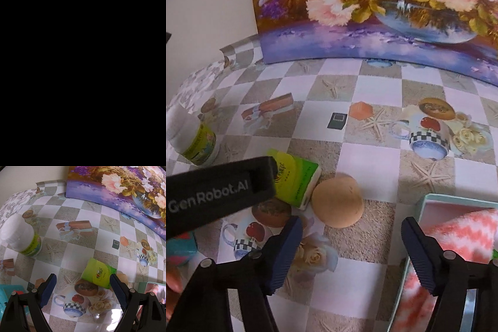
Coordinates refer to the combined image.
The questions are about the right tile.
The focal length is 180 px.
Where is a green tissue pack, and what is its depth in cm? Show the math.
Location: (297, 181)
Edge pixels: (281, 200), (296, 156)
Size in the image = sqrt((296 - 281)^2 + (200 - 156)^2) = 46 px
Physical size: about 4.6 cm
Distance = focal length * physical size / size in the image = 180 * 4.6 / 46 = 18.0 cm
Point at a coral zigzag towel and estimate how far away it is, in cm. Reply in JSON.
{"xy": [459, 230], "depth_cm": 11.6}
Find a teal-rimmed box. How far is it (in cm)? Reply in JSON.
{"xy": [494, 204], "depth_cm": 13.4}
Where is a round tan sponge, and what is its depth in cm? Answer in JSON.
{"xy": [337, 204], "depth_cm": 16.3}
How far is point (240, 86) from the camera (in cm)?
28.6
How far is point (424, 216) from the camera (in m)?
0.161
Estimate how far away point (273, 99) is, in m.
0.251
